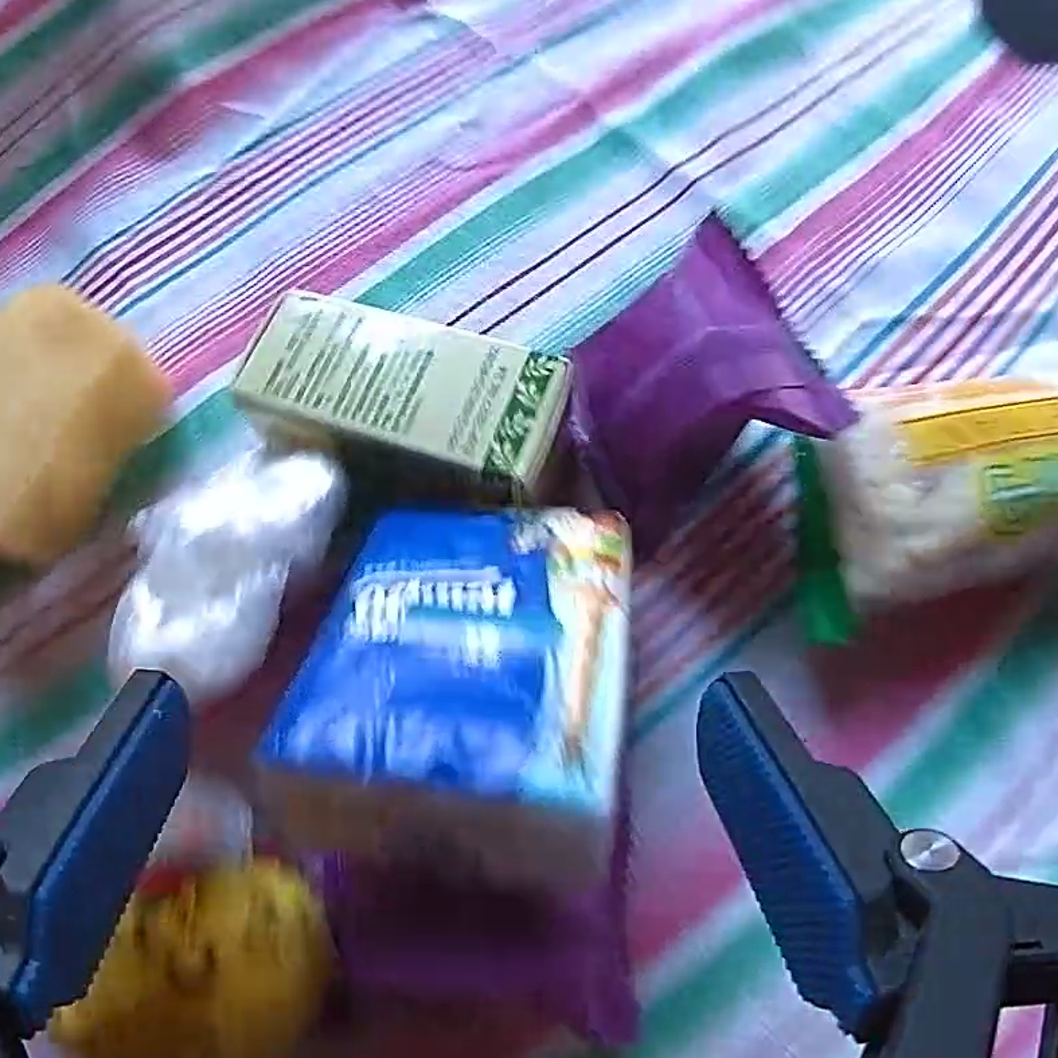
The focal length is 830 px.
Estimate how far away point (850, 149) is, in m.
0.218
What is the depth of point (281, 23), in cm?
26.6
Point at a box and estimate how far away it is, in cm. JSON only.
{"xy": [418, 405], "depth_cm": 16.8}
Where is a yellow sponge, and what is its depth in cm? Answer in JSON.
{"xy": [30, 422], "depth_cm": 17.7}
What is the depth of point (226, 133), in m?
0.257
